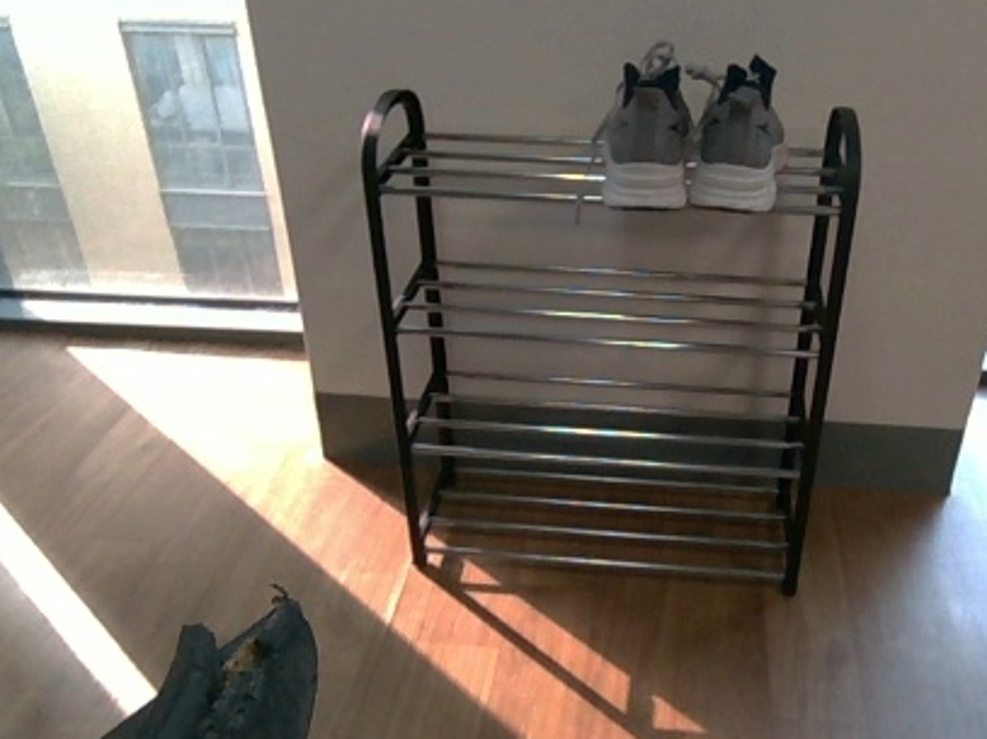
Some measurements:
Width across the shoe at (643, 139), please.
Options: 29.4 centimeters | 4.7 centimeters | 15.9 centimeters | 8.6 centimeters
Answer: 8.6 centimeters
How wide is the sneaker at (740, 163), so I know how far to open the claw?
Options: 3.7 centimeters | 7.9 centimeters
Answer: 7.9 centimeters
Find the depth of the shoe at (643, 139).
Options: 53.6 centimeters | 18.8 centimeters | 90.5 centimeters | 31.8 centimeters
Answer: 90.5 centimeters
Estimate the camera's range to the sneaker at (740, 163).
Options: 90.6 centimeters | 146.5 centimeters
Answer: 90.6 centimeters
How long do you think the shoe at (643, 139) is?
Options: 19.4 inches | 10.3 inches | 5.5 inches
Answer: 5.5 inches
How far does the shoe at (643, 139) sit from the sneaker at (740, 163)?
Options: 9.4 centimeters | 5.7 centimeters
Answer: 9.4 centimeters
